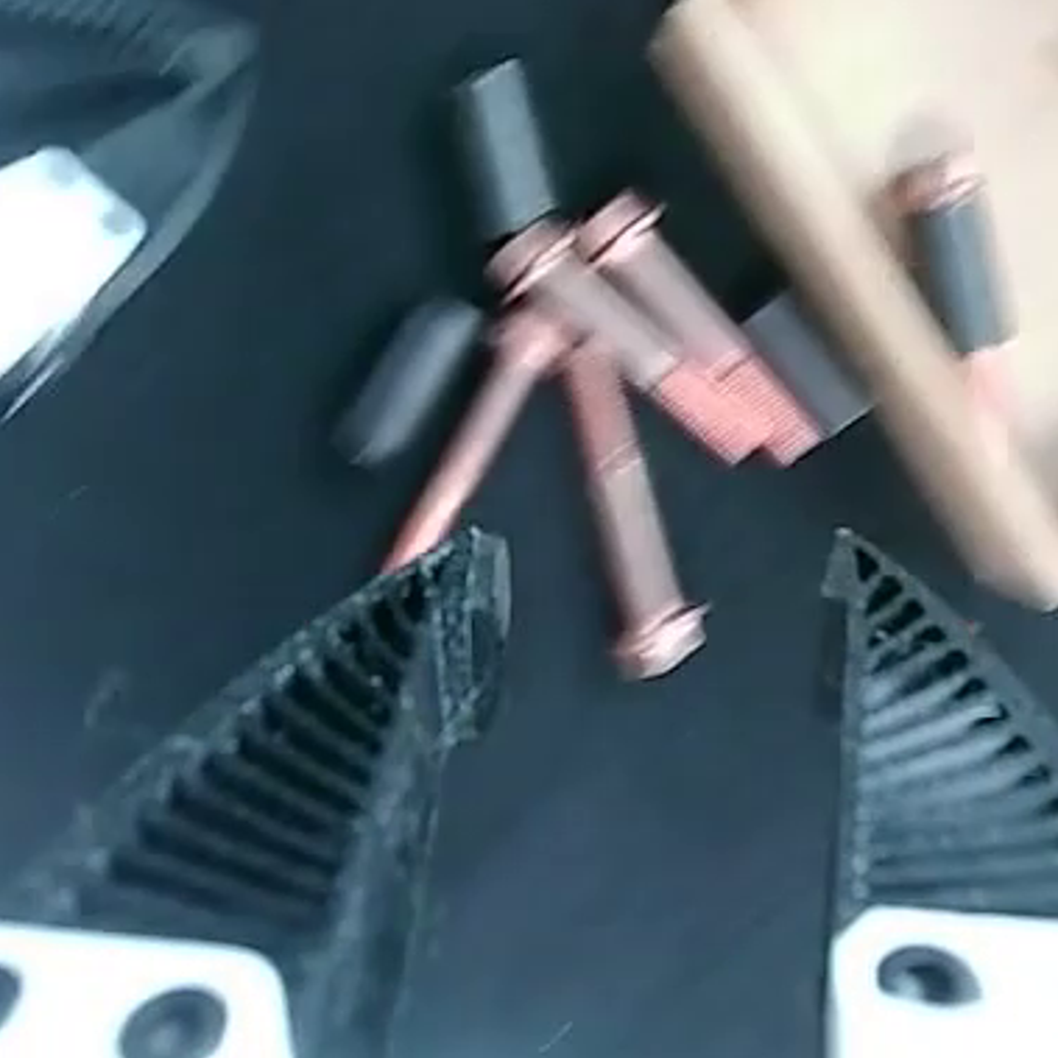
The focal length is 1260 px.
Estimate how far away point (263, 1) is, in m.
0.286
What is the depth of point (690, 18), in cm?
25.6
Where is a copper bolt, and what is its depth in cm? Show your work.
Pixel: (662, 626)
Opposite edges: (609, 357), (664, 671)
Apparent span = √((664 − 609)² + (671 − 357)²) = 319 px
Physical span ≈ 7.5 cm
Depth = focal length × physical span / apparent span = 1260 × 7.5 / 319 = 29.6 cm
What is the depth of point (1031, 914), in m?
0.083
